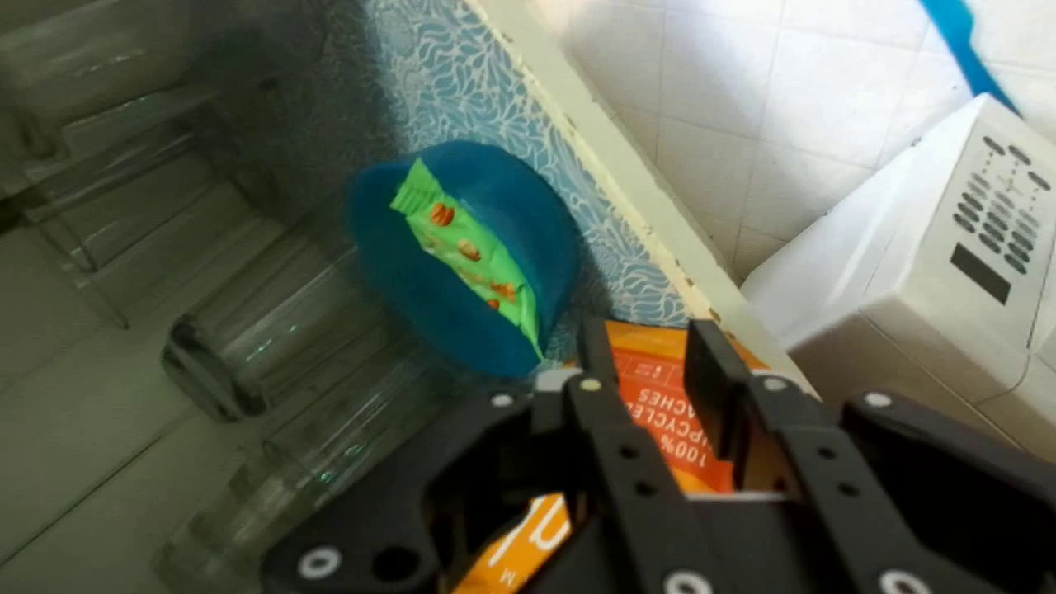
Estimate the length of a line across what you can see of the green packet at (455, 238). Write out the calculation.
Real span ≈ 7.8 cm
Edges: (402, 184), (538, 323)
Apparent span = √((538 − 402)² + (323 − 184)²) = 194 px
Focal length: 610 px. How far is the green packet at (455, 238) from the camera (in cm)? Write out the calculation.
Depth = focal length × real span ÷ apparent span = 610 × 7.8 ÷ 194 = 24.5 cm
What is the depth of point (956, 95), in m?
0.465
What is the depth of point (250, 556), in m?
0.361
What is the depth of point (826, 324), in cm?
35.1
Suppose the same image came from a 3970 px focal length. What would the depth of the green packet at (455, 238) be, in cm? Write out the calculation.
Depth = focal length × real span ÷ apparent span = 3970 × 7.8 ÷ 194 = 159.6 cm
